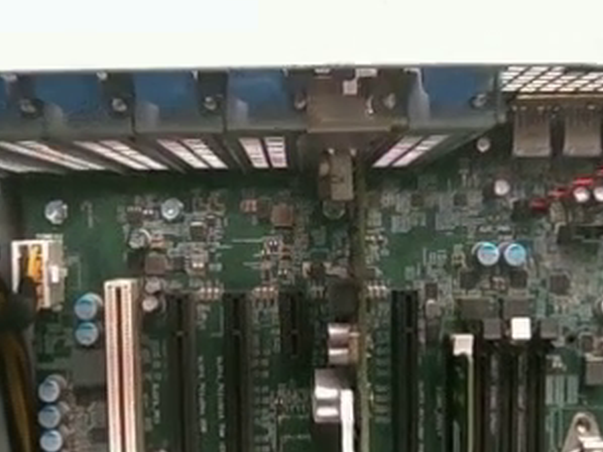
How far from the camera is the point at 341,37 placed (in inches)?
5.58

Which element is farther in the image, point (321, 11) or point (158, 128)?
point (158, 128)

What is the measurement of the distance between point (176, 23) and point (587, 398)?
221mm

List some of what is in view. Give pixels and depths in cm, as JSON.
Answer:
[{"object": "capacitors", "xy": [55, 422], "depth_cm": 28.2}]

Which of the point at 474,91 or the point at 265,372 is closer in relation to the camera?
the point at 474,91

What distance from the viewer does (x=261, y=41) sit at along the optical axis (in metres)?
0.142

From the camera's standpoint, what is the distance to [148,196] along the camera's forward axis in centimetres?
29.1

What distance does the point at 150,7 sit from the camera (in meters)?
0.141

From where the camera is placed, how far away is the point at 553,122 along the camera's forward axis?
280 mm

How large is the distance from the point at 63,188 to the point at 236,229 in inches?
2.53

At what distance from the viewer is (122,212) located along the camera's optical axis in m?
0.291

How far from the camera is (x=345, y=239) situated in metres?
0.292

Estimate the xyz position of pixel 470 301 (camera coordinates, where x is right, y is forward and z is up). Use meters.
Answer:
(0.062, 0.287, -0.028)

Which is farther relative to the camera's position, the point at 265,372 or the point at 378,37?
the point at 265,372

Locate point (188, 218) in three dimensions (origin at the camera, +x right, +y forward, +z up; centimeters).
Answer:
(-4.1, 29.2, 0.2)

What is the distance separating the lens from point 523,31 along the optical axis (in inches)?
5.60

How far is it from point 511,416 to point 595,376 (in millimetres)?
34

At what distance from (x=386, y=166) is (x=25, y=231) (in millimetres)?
133
